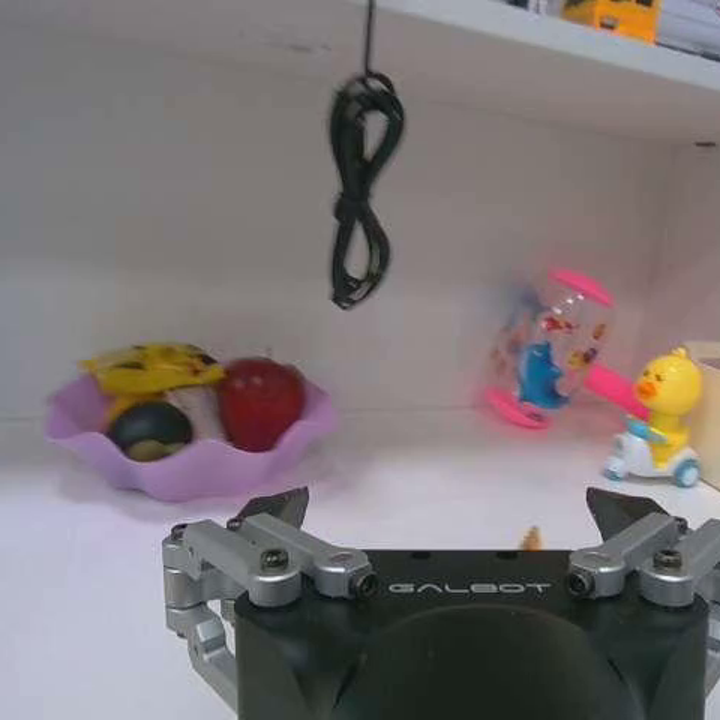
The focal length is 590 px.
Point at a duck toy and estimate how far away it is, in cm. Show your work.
Location: (653, 449)
Edges: (651, 477), (664, 356)
Size in pixels = √((664 - 651)² + (477 - 356)²) = 122 px
Real size ≈ 11.1 cm
Depth = focal length × real size / size in pixels = 590 × 11.1 / 122 = 53.7 cm
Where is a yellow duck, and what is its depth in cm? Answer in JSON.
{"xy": [669, 383], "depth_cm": 52.2}
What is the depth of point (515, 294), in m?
0.687
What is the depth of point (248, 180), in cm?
55.4
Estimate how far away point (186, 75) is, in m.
0.512
